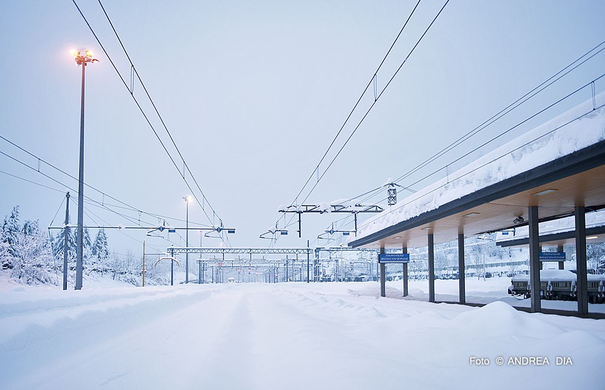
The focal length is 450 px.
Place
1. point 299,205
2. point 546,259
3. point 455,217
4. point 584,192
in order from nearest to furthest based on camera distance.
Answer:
1. point 584,192
2. point 455,217
3. point 546,259
4. point 299,205

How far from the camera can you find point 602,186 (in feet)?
46.8

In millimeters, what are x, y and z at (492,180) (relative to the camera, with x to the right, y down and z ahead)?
(6421, -489, 15266)

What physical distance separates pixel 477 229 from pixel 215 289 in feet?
95.9

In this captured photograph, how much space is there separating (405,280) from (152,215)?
28.1 m

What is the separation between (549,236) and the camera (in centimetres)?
2822

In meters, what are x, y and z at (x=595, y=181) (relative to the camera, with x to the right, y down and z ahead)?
(8.70, -0.41, 13.40)

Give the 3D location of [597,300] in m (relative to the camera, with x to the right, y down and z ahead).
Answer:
(15.63, 5.60, 23.97)

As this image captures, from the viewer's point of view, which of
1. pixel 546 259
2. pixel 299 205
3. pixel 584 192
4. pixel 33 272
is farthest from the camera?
pixel 33 272

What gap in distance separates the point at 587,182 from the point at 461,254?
40.0 feet

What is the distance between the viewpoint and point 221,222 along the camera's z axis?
165 ft

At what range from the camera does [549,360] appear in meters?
5.48

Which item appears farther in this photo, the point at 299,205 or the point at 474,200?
the point at 299,205

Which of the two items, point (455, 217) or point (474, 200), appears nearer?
point (474, 200)

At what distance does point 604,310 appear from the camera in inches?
746

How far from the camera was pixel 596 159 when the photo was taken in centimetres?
1110

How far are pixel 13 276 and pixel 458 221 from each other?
119 feet

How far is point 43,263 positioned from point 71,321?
39913 millimetres

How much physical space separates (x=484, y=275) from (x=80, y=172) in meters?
61.6

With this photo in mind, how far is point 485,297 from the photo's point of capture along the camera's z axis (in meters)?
30.3

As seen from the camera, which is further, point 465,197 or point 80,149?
point 80,149

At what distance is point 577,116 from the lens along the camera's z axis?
11500mm

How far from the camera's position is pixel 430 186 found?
2180 cm
